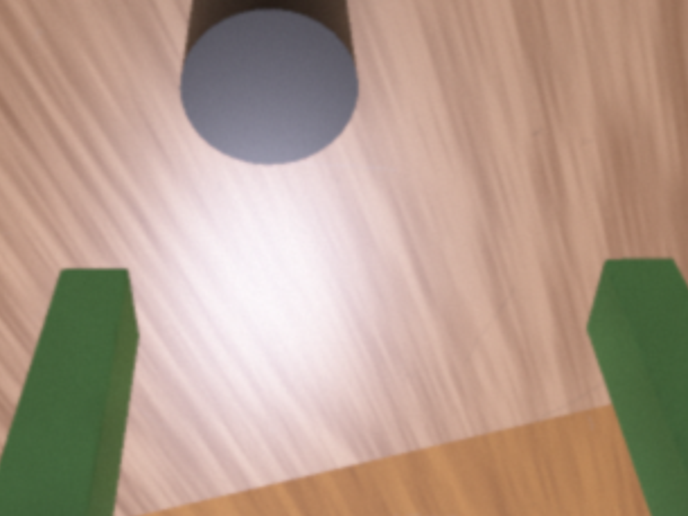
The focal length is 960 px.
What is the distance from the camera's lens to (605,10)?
22.2 centimetres

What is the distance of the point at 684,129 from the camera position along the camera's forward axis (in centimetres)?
24.5

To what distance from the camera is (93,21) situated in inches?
8.47

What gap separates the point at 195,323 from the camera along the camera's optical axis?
27.9 cm

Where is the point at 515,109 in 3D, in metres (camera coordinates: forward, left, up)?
(0.238, -0.042, 0.037)

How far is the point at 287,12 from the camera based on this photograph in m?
0.164

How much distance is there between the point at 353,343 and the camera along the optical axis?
0.946ft

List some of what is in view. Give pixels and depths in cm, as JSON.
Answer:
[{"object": "cylinder", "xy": [269, 39], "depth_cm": 16.7}]

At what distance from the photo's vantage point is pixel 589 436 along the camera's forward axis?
12.76 inches

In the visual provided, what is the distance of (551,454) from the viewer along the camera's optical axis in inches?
12.96
